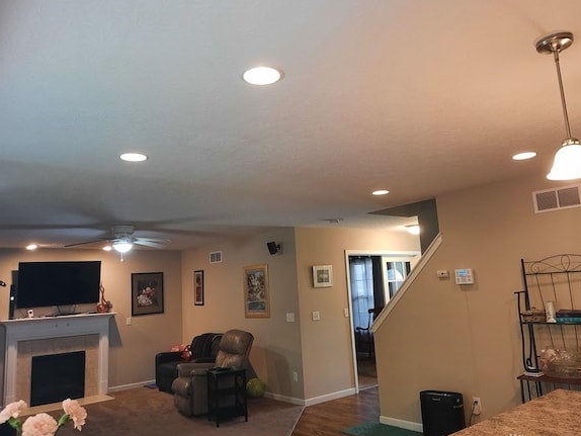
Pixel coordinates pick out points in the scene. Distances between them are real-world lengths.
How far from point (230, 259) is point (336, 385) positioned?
2.56 m

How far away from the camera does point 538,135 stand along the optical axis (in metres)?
2.71

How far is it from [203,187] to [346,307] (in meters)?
3.59

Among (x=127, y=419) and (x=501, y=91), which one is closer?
(x=501, y=91)

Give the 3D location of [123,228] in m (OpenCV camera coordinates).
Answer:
(-1.85, 0.11, 5.01)

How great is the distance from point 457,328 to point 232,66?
3481mm

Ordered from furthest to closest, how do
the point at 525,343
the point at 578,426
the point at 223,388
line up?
1. the point at 223,388
2. the point at 525,343
3. the point at 578,426

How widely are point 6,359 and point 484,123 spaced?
710 cm

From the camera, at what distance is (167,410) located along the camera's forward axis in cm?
592

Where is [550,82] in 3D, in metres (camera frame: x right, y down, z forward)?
(1.16, -0.60, 2.00)

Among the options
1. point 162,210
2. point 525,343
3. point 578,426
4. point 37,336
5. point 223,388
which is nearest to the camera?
point 578,426

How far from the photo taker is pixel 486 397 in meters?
3.97

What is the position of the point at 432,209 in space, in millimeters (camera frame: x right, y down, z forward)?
(1550, -88, 4896)

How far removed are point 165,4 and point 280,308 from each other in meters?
5.32

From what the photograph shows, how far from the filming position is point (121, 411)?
603 cm

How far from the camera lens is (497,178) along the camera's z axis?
152 inches

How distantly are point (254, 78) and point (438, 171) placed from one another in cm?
212

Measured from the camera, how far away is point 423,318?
4483 millimetres

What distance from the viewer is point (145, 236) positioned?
20.7ft

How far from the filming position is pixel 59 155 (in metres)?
2.65

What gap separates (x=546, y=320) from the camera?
347cm

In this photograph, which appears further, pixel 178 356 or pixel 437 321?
pixel 178 356

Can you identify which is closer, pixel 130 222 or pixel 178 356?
pixel 130 222
